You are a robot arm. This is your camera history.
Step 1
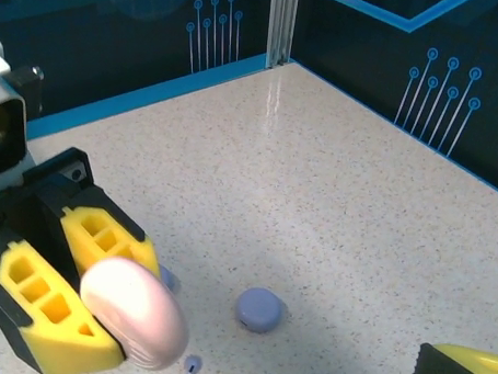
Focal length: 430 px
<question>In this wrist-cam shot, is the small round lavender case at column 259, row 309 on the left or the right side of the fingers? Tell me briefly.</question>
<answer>Easy: right.</answer>
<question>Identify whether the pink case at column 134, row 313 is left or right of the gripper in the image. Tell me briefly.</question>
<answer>From what I can see, left.</answer>
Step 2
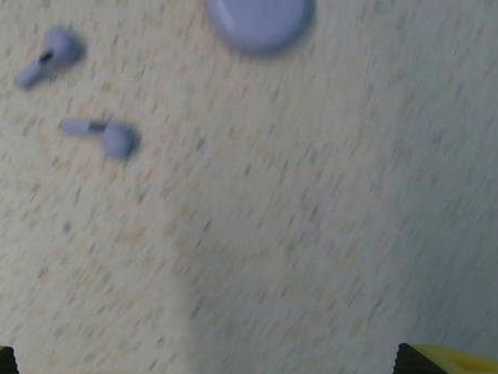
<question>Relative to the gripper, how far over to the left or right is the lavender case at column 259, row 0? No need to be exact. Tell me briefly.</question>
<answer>Best guess: 1 inch to the right.</answer>
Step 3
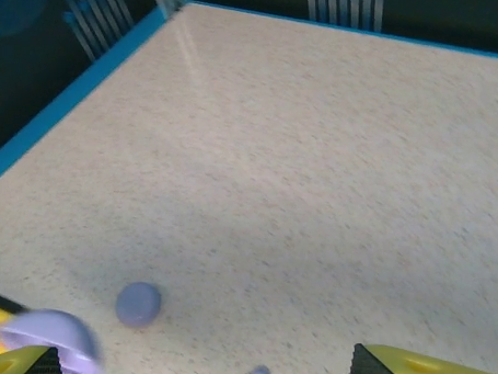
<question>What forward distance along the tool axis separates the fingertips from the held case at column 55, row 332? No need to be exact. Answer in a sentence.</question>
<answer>It's 2 inches.</answer>
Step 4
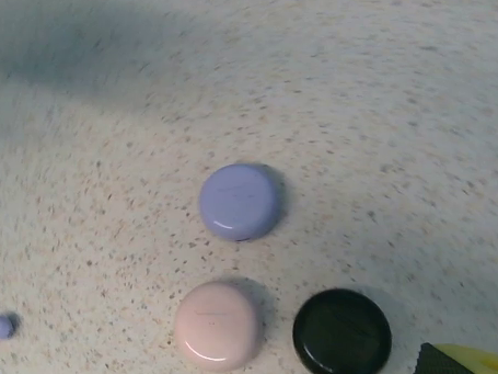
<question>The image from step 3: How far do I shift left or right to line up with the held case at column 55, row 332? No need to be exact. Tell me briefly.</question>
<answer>Something like 2 inches to the left.</answer>
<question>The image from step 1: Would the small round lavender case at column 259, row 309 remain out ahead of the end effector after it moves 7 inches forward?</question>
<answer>Yes</answer>
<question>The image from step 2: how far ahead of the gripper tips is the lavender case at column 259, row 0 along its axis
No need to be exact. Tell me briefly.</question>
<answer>About 6 inches along the axis.</answer>
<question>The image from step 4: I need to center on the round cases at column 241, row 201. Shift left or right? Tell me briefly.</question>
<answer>The round cases at column 241, row 201? right.</answer>
